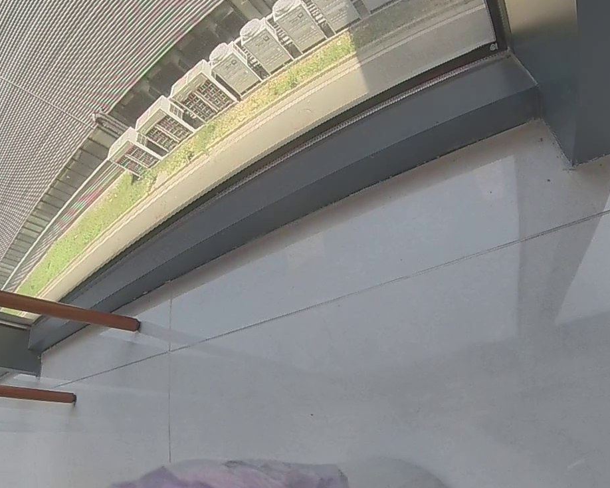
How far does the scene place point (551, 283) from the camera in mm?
288

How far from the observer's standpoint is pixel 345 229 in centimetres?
43.5

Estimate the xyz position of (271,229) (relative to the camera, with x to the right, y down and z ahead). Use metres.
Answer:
(-0.048, -0.021, 0.495)

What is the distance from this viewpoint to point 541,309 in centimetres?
28.5

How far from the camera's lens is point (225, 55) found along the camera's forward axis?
36.3cm

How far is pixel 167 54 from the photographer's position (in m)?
0.350

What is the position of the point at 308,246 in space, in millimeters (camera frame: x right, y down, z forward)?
(5, 3, 457)

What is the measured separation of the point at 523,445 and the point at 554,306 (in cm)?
13.0

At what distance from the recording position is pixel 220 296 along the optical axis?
513mm

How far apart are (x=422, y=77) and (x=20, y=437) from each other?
58.70 inches

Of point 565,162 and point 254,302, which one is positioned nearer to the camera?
point 565,162

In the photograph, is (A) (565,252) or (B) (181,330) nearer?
(A) (565,252)

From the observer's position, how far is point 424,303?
34.9 centimetres

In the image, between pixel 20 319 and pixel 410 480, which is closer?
pixel 410 480

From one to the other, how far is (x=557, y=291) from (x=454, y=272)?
104mm

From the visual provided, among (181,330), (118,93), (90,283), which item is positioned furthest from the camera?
(90,283)

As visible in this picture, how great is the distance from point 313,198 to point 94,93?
0.305 m

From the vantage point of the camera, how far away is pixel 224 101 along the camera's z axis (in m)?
0.416

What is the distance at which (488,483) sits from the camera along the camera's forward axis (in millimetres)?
246

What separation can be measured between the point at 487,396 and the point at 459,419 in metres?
0.034

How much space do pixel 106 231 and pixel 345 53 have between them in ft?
1.692

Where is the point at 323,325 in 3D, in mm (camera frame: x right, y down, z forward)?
(23, 96, 401)

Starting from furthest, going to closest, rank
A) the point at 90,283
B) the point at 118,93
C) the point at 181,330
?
the point at 90,283 → the point at 181,330 → the point at 118,93
